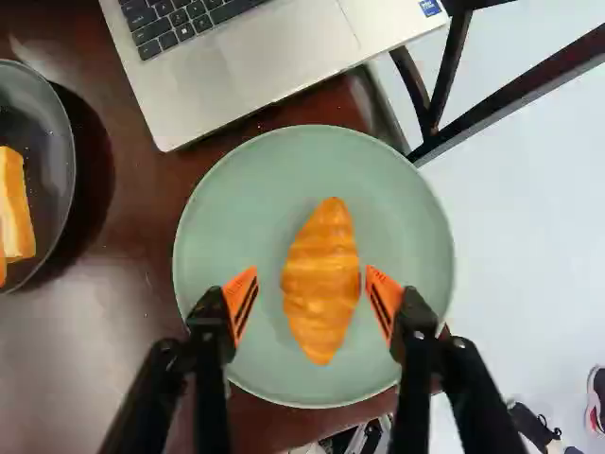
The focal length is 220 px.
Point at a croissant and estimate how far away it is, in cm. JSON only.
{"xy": [321, 279], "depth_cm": 17.2}
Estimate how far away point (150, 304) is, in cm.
21.9
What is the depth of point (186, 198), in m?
0.222
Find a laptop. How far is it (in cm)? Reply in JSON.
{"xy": [236, 77], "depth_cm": 21.0}
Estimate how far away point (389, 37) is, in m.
0.207
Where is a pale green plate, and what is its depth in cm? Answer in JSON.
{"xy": [218, 209], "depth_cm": 20.8}
